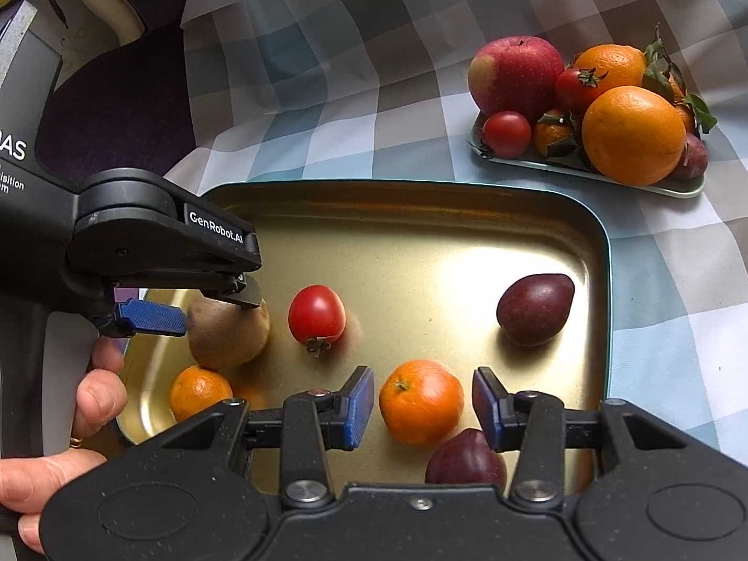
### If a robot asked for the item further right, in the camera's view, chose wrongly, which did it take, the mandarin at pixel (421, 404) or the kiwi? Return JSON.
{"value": "the kiwi"}

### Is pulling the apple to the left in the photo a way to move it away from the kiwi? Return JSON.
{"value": "no"}

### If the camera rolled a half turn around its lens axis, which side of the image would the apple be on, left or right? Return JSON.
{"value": "left"}

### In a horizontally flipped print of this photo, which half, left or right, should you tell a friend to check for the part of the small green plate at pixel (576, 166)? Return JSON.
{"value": "left"}

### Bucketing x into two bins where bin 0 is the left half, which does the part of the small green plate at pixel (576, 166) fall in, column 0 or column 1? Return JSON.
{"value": "column 1"}

